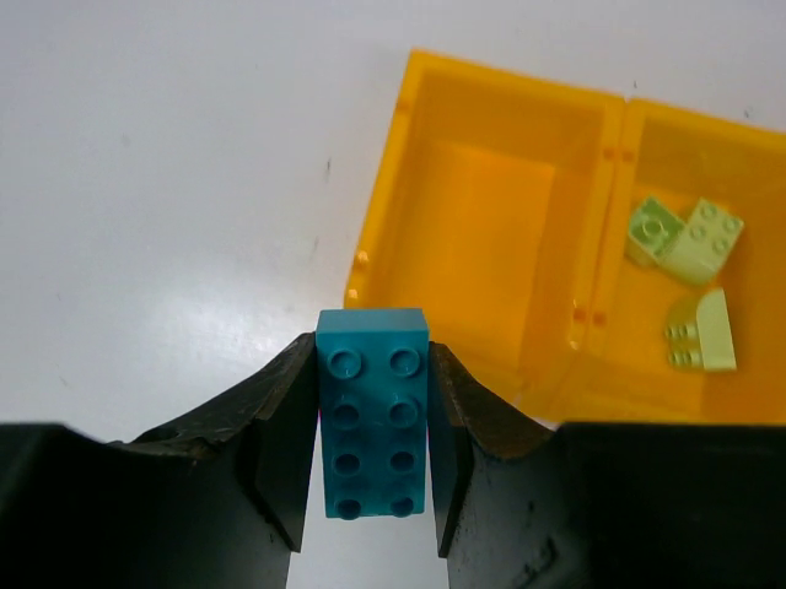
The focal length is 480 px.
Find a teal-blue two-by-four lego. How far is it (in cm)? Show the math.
Location: (371, 423)
Edges: (371, 309), (377, 515)
Size in the image = sqrt((377 - 371)**2 + (515 - 309)**2) = 206 px
True size ~ 6.2 cm
Depth = focal length * true size / size in the image = 480 * 6.2 / 206 = 14.4 cm
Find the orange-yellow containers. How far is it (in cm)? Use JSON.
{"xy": [485, 244], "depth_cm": 32.0}
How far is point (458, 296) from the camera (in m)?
0.314
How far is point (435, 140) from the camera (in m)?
0.328
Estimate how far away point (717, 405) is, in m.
0.290
